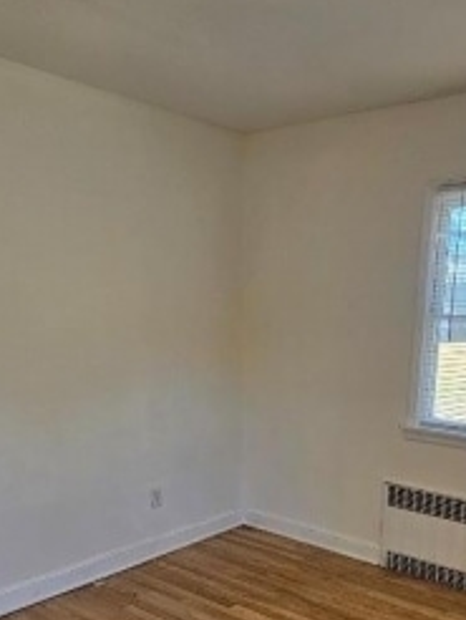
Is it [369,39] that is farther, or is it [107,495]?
[107,495]

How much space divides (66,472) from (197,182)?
1.84 m

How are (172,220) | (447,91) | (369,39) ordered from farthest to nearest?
(172,220) → (447,91) → (369,39)

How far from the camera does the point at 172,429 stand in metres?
3.72

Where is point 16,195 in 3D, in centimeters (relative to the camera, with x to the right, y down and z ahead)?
(-95, -44, 310)

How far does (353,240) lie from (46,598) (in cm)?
256

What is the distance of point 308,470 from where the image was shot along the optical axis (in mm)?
3720

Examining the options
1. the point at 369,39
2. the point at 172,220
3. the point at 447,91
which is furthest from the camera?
the point at 172,220

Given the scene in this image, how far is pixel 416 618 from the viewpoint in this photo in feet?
8.55

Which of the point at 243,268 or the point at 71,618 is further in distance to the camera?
the point at 243,268

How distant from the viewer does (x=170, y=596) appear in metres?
2.96

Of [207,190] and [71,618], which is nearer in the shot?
[71,618]

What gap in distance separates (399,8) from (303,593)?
2.56 meters

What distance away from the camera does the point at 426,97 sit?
3.28 m

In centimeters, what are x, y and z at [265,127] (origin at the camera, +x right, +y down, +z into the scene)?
(23, -100, 401)

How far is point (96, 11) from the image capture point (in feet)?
8.58

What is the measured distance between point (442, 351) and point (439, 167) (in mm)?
905

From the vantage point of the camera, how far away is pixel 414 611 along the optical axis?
8.81 feet

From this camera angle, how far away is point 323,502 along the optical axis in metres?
3.62

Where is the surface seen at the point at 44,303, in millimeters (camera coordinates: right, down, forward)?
(-892, 24, 3166)

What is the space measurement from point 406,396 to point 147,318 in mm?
1533

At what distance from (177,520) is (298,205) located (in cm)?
206

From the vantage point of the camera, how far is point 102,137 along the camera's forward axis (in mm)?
3443
